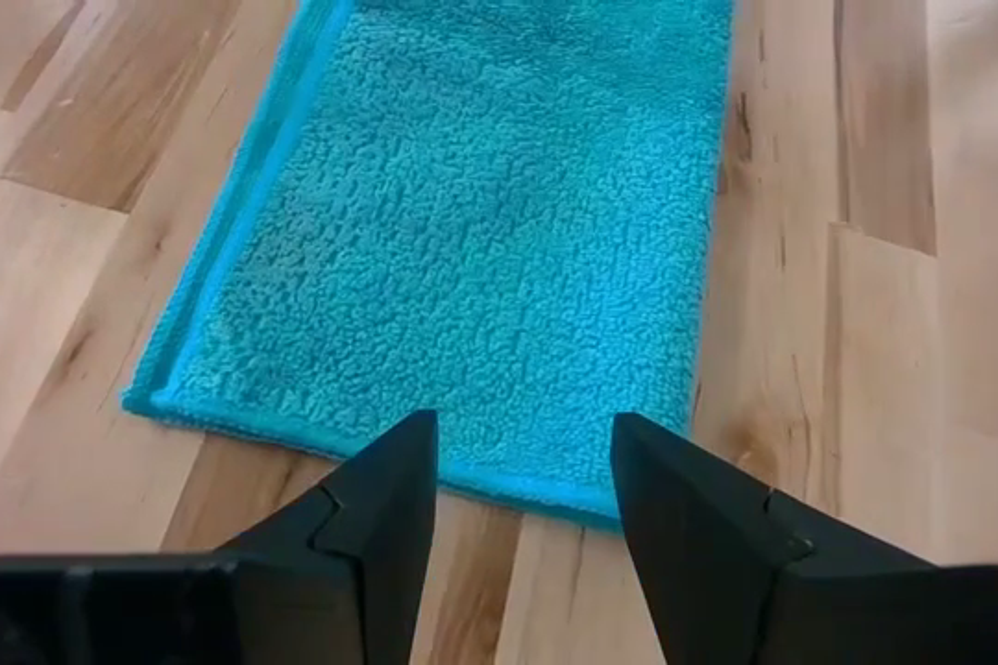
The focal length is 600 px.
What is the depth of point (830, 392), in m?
0.196
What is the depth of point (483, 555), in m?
0.162
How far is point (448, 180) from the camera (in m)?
0.195
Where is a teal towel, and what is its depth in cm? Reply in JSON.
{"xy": [450, 259], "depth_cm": 18.6}
